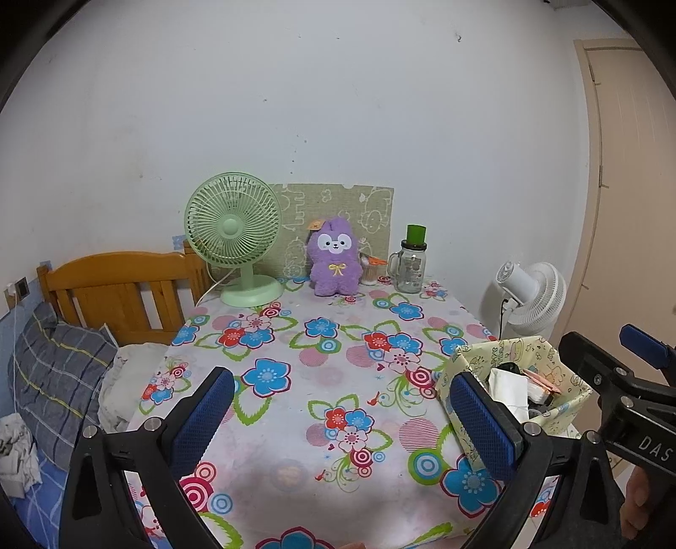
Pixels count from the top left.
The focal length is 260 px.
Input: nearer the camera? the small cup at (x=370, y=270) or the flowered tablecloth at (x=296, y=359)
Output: The flowered tablecloth.
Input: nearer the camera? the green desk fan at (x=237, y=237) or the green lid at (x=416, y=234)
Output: The green desk fan.
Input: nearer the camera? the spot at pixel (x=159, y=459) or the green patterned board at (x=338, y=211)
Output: The spot at pixel (x=159, y=459).
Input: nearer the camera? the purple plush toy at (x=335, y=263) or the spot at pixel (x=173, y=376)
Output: The spot at pixel (x=173, y=376).
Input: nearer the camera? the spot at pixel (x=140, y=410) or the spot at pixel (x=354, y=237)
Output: The spot at pixel (x=140, y=410).
